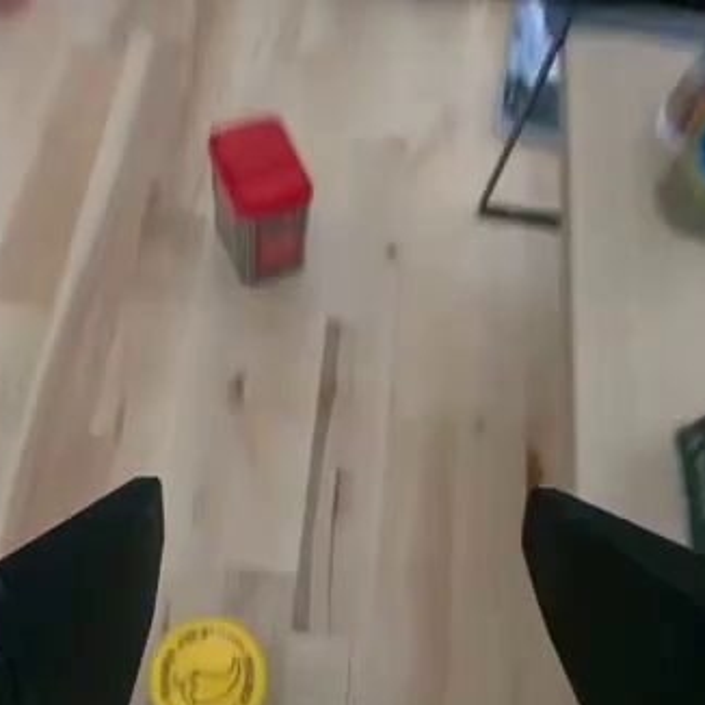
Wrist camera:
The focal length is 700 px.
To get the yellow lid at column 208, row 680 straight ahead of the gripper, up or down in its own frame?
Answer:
Down.
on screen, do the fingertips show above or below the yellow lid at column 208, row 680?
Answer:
Above.
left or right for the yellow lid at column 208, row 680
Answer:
Left.
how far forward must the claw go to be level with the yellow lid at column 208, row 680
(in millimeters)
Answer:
Approx. 125 millimeters.
